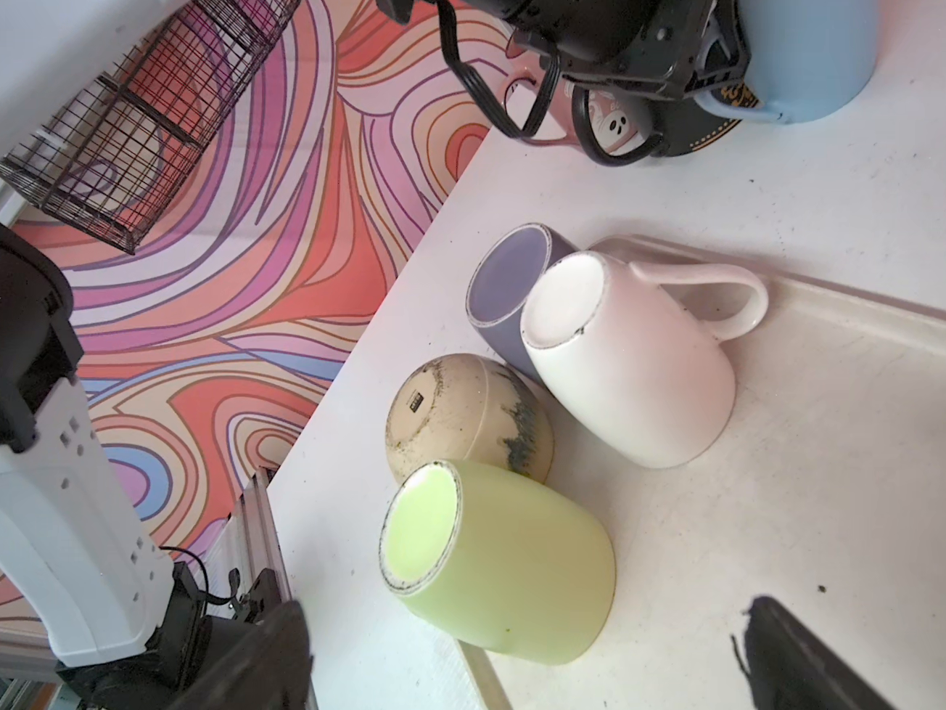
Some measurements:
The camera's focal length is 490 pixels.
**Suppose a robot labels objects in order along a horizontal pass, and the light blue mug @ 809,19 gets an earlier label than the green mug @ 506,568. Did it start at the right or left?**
Right

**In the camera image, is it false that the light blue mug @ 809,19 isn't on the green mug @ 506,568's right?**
Yes

